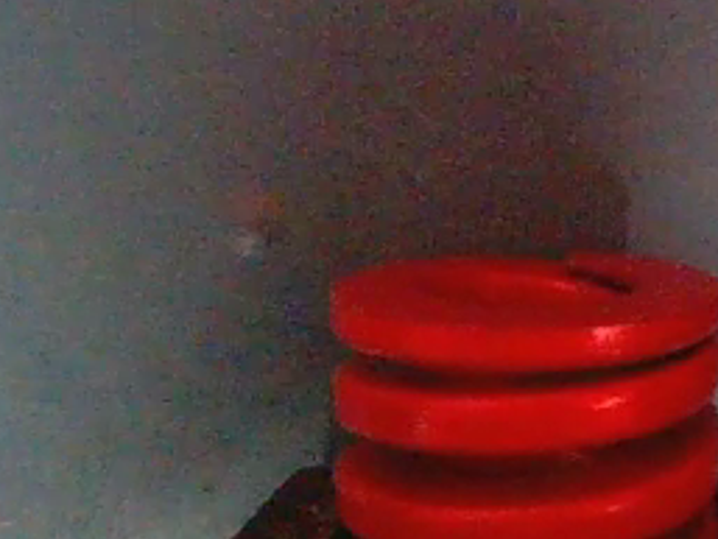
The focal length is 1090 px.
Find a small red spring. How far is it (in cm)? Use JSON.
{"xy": [526, 470], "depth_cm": 7.6}
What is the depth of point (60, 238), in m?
0.097
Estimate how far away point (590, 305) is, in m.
0.082
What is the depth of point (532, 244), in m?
0.098
